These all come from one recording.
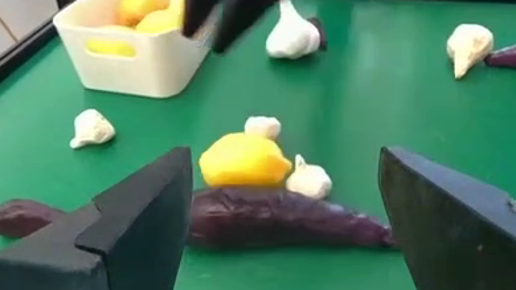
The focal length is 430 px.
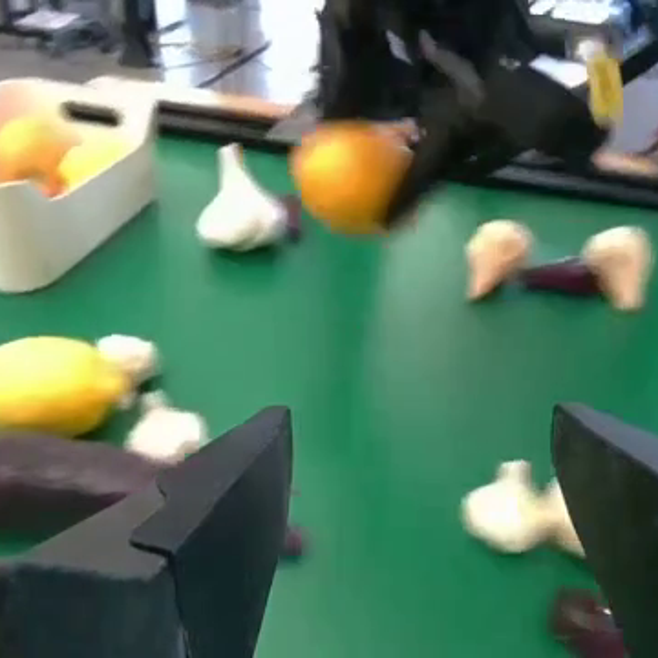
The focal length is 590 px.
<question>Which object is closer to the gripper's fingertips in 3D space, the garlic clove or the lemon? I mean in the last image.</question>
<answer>lemon</answer>
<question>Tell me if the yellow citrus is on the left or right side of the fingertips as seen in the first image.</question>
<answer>left</answer>
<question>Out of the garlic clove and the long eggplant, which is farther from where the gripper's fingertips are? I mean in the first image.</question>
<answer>garlic clove</answer>
